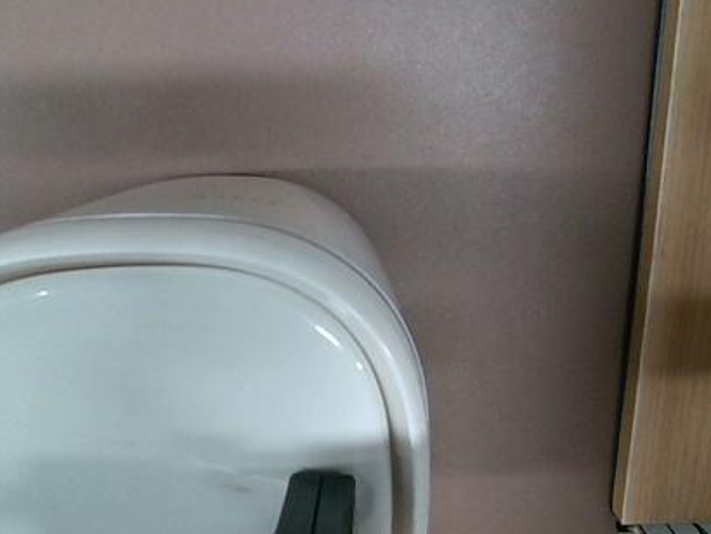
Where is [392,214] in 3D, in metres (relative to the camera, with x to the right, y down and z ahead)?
(0.016, -0.022, 0.283)

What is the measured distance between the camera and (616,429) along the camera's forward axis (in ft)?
1.014

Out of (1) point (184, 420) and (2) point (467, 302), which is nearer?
(1) point (184, 420)

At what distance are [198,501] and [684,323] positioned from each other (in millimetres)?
215

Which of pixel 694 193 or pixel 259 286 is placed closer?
pixel 259 286

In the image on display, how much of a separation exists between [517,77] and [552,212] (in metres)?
0.059

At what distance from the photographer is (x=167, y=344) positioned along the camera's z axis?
5.73 inches

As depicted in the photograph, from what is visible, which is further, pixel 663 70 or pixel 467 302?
pixel 467 302

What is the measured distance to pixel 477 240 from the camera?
0.286m

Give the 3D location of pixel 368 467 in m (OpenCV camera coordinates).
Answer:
(0.003, 0.046, 0.153)

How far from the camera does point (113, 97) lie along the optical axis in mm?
270

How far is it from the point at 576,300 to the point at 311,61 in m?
0.153

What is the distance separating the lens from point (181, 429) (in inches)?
5.92

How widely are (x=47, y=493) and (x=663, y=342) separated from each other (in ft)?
0.780

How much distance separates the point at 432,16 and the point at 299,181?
85 mm

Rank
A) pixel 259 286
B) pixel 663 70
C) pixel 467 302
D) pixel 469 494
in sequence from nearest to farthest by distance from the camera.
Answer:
pixel 259 286 < pixel 663 70 < pixel 467 302 < pixel 469 494

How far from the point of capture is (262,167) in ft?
0.910

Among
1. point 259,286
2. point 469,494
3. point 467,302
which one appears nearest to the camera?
point 259,286

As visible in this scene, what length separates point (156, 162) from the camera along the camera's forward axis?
0.276 metres

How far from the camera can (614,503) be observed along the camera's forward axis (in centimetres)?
30.8

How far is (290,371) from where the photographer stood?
14.8 cm

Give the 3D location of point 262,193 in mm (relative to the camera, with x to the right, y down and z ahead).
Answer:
(-32, -26, 235)
